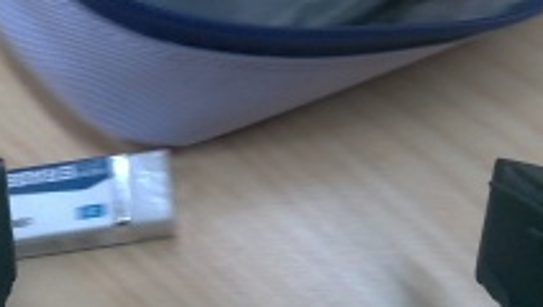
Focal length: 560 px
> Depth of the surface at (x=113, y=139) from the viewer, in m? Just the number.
0.136
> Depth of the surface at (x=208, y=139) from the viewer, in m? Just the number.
0.137
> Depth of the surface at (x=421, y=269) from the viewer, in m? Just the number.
0.124
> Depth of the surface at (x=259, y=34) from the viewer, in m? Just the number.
0.104
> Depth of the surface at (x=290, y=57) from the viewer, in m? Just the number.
0.110
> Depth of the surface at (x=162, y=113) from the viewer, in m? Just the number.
0.121
